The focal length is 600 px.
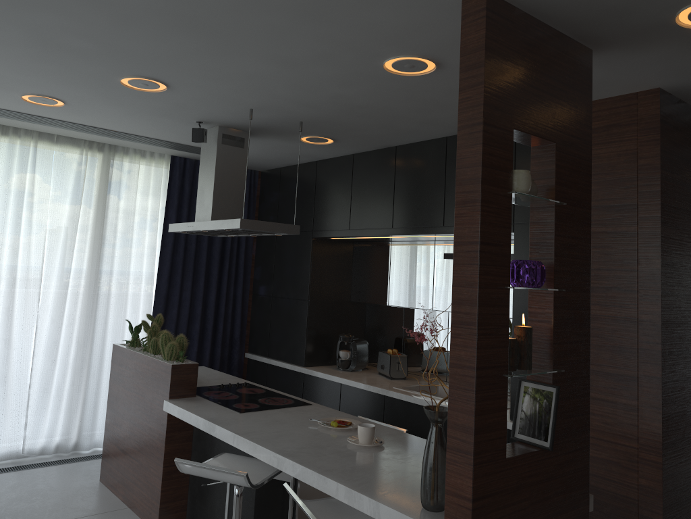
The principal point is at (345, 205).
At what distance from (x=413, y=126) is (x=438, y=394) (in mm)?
2108

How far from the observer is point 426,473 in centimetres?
367

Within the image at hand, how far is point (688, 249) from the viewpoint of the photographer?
3043 mm

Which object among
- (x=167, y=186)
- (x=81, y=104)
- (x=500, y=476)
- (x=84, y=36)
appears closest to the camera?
(x=500, y=476)

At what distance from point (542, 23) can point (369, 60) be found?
0.82 meters

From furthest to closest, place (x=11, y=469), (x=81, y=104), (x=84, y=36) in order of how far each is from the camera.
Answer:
(x=11, y=469)
(x=81, y=104)
(x=84, y=36)

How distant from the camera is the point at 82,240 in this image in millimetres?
4969

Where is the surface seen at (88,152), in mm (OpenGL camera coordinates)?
(-2161, 451, -5004)

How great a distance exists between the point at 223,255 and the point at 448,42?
3.81 m

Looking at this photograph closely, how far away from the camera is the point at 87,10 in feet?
7.88

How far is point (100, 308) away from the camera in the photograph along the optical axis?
505cm

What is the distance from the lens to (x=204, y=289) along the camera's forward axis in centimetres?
565

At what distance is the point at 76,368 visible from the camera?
4.89 metres

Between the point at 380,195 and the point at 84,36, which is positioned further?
the point at 380,195

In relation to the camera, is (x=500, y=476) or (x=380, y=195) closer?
(x=500, y=476)

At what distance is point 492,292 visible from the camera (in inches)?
78.0

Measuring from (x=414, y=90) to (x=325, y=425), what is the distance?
1.82m

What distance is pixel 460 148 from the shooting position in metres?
2.06

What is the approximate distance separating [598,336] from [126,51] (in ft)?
8.90

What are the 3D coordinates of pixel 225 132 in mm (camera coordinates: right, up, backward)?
(-850, 520, -4228)

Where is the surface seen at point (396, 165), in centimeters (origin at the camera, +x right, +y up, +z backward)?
(38, 30, -449)

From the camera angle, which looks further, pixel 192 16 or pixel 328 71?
pixel 328 71

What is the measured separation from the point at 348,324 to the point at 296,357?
561 millimetres
